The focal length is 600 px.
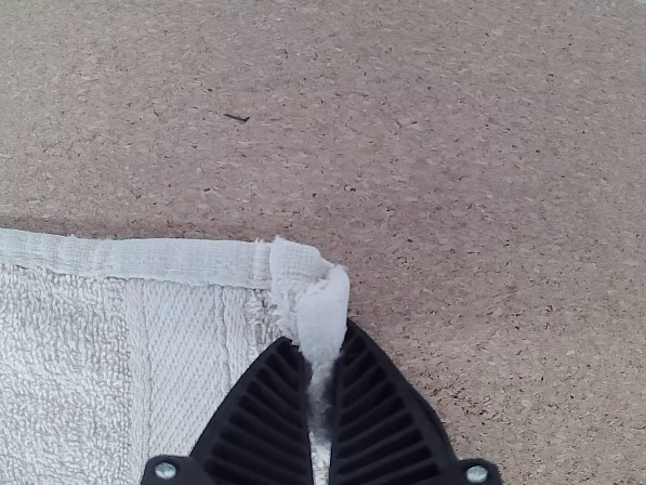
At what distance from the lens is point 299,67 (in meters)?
0.130

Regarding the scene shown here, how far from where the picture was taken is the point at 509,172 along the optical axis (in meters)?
0.126

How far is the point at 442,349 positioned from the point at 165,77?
0.088 metres

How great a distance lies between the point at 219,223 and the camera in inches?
4.99

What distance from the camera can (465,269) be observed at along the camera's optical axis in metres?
0.124

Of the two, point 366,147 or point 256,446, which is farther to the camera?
point 366,147

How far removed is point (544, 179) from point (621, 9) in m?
0.059

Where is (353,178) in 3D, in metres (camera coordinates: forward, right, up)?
(0.127, 0.006, 0.014)

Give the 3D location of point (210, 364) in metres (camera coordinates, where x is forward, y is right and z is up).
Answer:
(0.126, -0.024, -0.026)

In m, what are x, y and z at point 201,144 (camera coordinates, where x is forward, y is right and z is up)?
(0.129, -0.027, 0.022)

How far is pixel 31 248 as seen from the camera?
126mm

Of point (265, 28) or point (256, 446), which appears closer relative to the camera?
point (256, 446)

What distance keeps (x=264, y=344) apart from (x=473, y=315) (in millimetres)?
45

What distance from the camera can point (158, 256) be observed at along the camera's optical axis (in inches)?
4.95

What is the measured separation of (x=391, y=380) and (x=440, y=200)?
0.130 feet

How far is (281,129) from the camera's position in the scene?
129 millimetres

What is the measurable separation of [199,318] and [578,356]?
3.33 inches

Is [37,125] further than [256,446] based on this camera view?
Yes

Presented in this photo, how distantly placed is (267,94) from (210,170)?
0.070ft

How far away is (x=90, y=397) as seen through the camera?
12.4cm

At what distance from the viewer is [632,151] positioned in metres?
0.126
